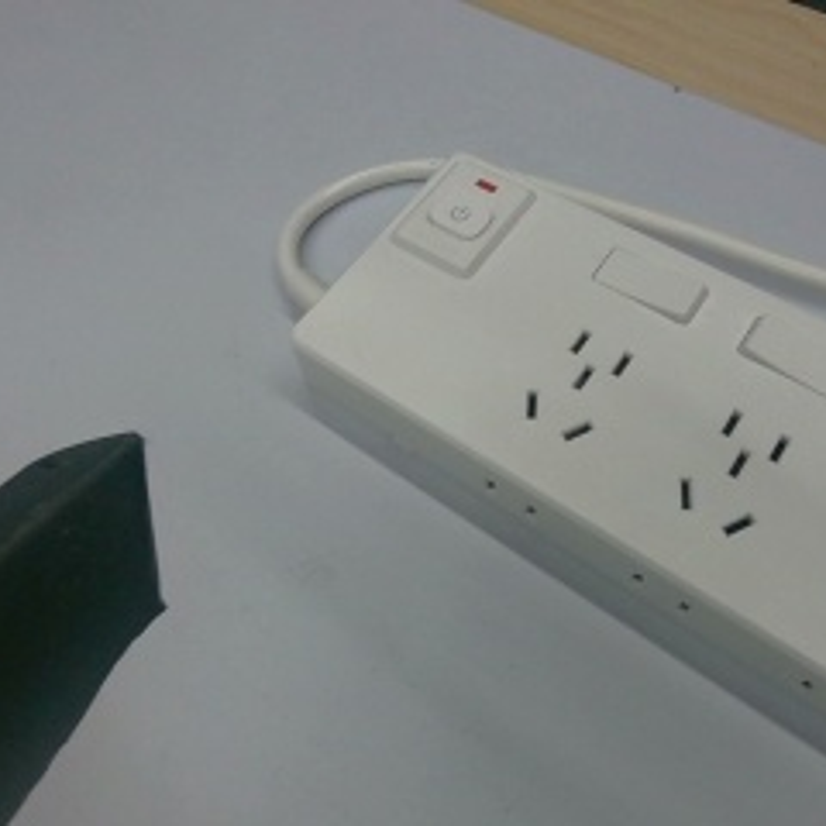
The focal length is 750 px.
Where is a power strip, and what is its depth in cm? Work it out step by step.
Position in the image: (641, 418)
Edges: (663, 640), (815, 320)
Size in the image = sqrt((815 - 663)**2 + (640 - 320)**2) = 354 px
True size ~ 9.4 cm
Distance = focal length * true size / size in the image = 750 * 9.4 / 354 = 19.9 cm
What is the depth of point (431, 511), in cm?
21.0
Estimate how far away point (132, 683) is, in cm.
19.4
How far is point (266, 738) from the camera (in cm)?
18.6
